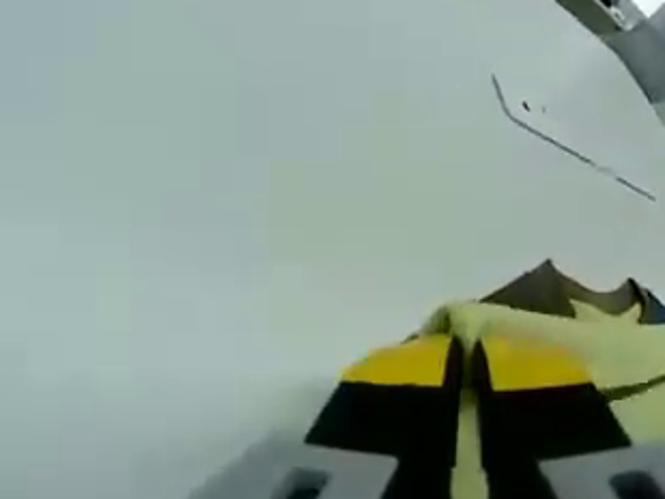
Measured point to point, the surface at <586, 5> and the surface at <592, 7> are 5 centimetres apart.
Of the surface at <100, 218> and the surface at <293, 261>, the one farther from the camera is the surface at <293, 261>.
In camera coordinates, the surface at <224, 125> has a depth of 18 centimetres.
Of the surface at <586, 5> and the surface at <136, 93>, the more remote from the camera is the surface at <586, 5>.
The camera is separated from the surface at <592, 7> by 215 centimetres.
